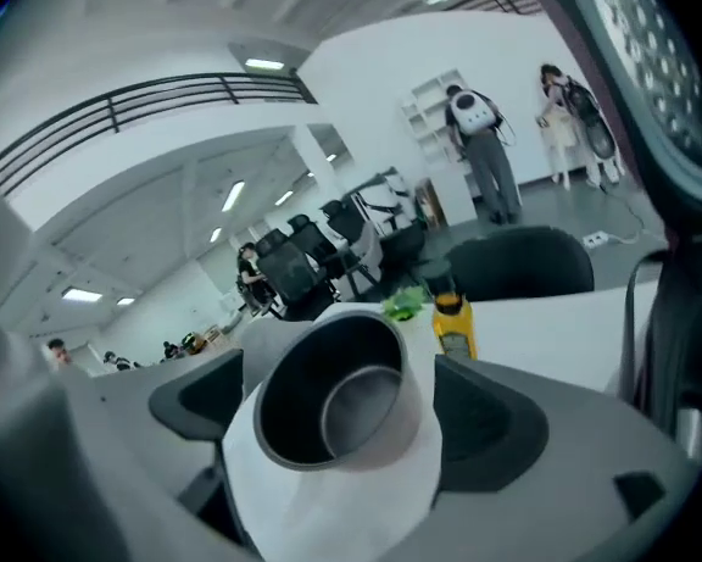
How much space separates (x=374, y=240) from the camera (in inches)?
50.88

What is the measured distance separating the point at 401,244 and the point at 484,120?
138.5 cm

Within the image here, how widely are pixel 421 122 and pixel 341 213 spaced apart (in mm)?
1824

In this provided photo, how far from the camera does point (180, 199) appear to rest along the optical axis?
2117mm

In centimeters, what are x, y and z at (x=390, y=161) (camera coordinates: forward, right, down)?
(256.2, 65.4, -189.2)

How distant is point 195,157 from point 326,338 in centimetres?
254.9

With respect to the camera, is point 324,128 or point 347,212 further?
point 324,128

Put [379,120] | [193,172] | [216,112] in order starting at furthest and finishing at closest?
[379,120], [193,172], [216,112]

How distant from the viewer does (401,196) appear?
2.411 metres

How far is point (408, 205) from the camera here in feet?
8.241

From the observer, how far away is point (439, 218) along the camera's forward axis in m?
2.512

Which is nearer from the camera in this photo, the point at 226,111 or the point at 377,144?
the point at 226,111

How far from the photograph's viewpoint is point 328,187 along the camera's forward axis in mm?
2497

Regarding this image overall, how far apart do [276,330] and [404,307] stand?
0.758 metres

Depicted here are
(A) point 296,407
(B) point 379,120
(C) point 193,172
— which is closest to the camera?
(A) point 296,407

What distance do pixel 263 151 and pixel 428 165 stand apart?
2.841 meters

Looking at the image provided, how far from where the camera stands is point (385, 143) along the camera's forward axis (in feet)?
7.875

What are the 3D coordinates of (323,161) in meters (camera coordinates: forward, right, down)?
(2.360, -0.391, -1.754)

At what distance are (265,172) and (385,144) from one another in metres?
2.774

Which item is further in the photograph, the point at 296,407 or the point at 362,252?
the point at 362,252

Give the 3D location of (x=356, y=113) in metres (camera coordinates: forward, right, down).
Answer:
(2.274, 0.122, -2.656)

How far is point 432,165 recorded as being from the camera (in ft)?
7.476

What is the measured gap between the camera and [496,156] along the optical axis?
4.288 feet
